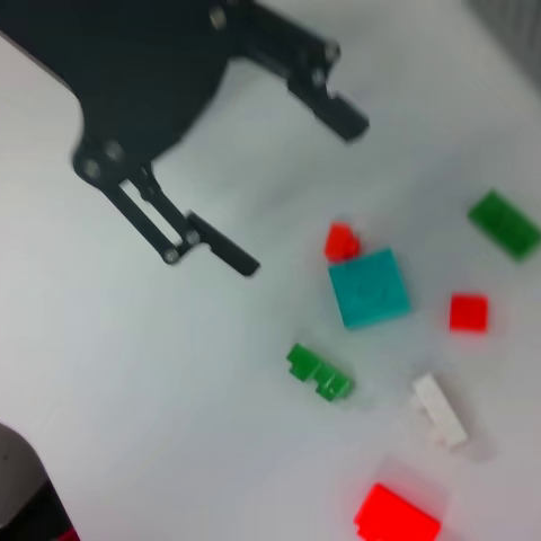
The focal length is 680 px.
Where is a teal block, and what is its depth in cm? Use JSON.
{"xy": [369, 289], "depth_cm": 31.9}
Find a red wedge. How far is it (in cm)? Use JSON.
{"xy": [398, 513], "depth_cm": 28.9}
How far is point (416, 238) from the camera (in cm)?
32.7
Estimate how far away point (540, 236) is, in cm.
30.3
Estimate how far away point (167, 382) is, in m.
0.341
